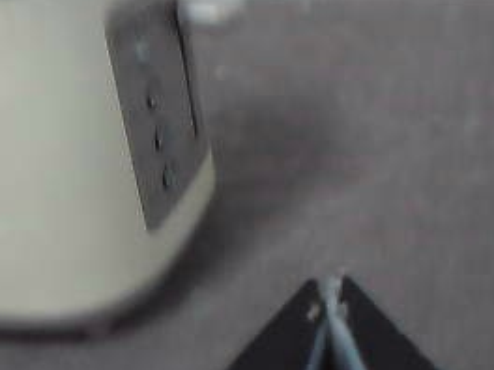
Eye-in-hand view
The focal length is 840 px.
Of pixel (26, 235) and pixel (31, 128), pixel (31, 128) is higher.
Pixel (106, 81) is 0.123 meters above the table.
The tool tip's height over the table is 0.172 meters.
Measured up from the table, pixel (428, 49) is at 0.000 meters.
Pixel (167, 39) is 0.121 meters above the table.
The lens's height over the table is 0.256 meters.
